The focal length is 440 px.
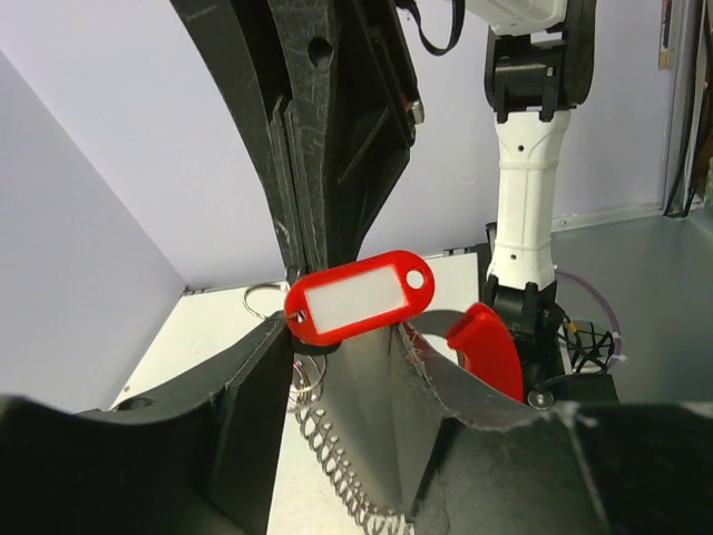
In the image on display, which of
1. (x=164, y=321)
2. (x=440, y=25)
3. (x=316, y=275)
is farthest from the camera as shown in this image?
(x=164, y=321)

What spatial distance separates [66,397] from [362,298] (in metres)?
0.844

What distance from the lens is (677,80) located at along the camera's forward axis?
0.597 m

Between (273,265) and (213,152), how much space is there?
0.286m

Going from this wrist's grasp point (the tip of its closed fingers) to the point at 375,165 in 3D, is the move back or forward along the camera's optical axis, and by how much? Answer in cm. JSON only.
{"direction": "forward", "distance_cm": 3.0}

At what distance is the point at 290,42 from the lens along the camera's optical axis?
14.2 centimetres

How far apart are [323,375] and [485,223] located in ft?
2.388

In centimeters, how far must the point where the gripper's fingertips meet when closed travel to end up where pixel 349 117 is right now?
7.4

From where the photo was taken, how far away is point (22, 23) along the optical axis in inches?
28.39

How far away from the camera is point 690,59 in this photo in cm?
57.0

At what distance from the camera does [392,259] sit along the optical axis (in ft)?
0.436

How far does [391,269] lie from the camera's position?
0.434 feet

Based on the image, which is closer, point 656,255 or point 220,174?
point 656,255

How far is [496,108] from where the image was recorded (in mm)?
448

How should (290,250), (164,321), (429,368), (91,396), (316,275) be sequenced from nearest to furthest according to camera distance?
(429,368), (316,275), (290,250), (91,396), (164,321)

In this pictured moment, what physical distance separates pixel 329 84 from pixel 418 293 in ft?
0.240

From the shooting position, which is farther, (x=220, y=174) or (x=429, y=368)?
(x=220, y=174)

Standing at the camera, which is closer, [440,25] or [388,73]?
[388,73]

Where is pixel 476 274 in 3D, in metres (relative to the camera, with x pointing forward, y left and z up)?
(0.764, -0.213, -0.004)

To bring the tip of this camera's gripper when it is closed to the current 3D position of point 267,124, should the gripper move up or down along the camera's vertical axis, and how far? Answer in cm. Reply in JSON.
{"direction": "up", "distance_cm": 6.9}

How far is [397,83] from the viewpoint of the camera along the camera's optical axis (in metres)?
0.169

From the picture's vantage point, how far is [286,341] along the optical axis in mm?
132

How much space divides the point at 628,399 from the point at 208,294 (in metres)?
0.837

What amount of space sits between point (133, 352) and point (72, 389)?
0.145 m

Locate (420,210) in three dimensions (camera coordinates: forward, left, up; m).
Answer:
(0.835, -0.126, 0.119)

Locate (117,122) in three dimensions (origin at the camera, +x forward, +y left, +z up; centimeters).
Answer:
(81.8, 44.6, 28.4)

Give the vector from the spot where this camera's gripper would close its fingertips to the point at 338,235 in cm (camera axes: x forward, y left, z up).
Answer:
(0.6, 0.1, 3.0)
